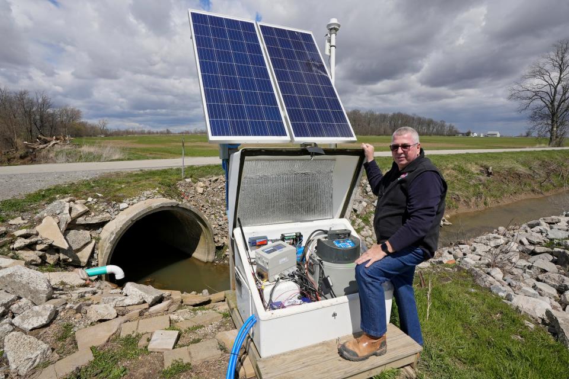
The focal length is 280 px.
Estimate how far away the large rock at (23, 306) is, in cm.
416.4
